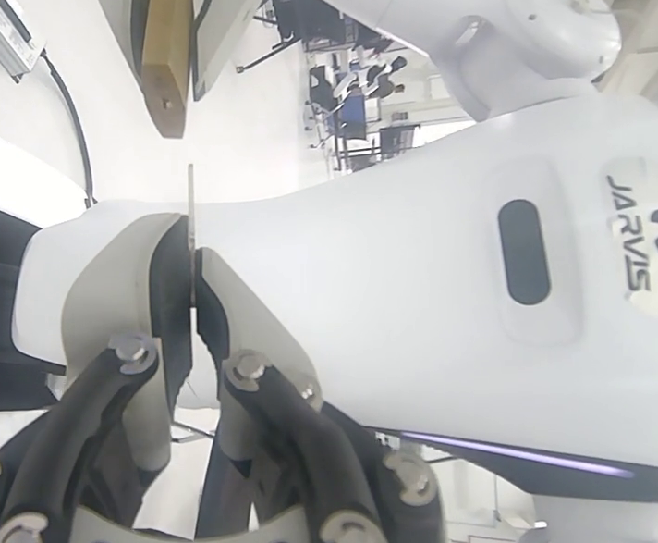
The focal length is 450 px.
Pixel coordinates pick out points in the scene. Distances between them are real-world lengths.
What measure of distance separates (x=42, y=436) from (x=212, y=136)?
2.593 meters

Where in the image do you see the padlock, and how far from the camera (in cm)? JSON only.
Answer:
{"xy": [165, 38], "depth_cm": 10.5}

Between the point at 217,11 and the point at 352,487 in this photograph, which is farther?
the point at 217,11

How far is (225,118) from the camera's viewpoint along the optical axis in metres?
2.679

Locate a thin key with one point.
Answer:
(190, 199)

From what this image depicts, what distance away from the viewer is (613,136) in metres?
0.331

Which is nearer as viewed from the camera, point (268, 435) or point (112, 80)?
point (268, 435)

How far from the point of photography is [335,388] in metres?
0.360

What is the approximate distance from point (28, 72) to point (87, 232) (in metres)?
0.923

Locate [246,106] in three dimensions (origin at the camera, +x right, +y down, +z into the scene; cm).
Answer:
(-56.9, -117.9, 309.0)

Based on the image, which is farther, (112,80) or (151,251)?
(112,80)

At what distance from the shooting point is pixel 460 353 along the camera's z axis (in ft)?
1.055

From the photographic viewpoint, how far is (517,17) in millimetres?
426

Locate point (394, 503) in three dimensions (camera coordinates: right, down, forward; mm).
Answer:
(10, 37, 76)

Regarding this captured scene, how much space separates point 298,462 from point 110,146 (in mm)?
1638

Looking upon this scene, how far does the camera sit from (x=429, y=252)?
340mm

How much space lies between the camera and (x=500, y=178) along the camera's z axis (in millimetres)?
339

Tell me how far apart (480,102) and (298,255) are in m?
0.263

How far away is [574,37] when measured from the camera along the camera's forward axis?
1.364 ft
